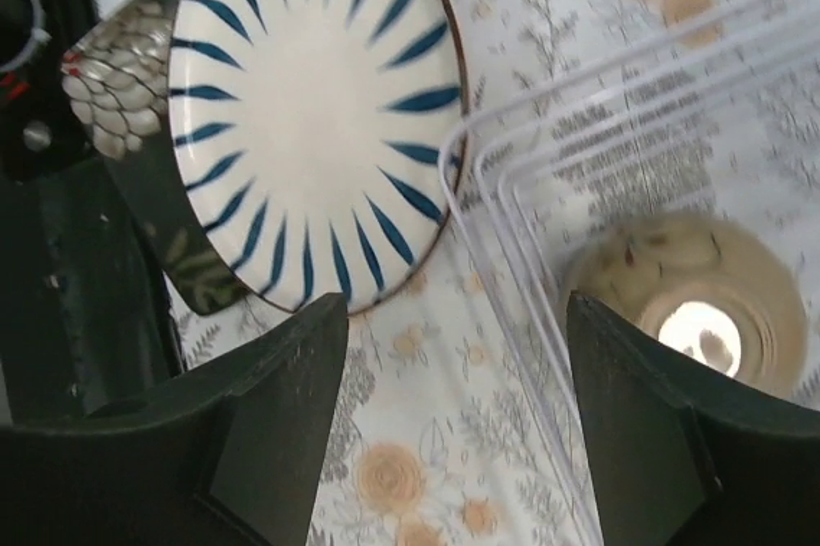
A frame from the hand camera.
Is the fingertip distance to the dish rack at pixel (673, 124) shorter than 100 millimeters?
No
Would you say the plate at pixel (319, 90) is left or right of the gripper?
left
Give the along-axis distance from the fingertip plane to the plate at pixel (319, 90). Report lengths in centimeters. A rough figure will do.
14
